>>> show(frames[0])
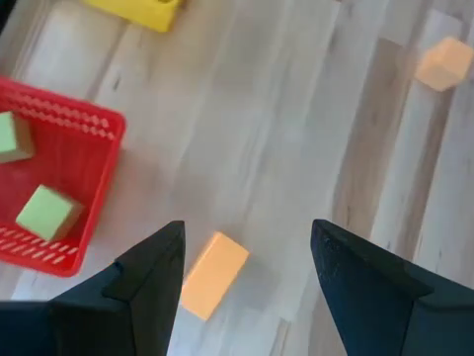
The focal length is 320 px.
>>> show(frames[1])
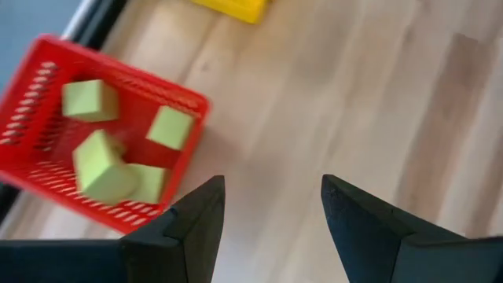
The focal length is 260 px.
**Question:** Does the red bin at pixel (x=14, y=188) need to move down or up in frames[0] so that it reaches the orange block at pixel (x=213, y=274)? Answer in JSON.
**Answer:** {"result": "down"}

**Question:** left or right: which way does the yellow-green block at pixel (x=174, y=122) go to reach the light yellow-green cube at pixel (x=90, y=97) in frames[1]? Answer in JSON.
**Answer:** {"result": "left"}

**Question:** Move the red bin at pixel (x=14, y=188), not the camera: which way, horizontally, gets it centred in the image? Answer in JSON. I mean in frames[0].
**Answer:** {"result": "right"}

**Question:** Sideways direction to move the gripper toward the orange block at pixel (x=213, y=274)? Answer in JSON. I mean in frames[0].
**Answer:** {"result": "left"}

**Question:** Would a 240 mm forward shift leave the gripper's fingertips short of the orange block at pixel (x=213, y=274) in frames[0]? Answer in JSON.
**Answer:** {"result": false}

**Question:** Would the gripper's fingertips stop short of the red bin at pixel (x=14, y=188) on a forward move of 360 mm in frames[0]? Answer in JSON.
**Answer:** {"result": false}

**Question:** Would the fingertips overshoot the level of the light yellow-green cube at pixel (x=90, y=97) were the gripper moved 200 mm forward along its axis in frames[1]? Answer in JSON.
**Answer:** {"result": true}

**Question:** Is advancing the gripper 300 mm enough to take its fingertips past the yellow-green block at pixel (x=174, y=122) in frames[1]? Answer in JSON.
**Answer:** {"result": true}

